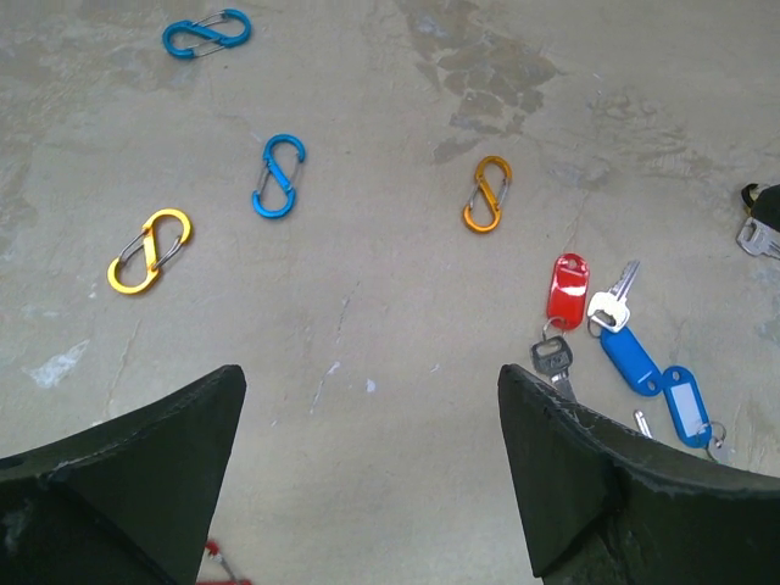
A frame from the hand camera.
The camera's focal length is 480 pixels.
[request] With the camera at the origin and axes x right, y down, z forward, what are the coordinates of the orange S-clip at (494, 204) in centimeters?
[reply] (5.9, -5.6, 28.6)
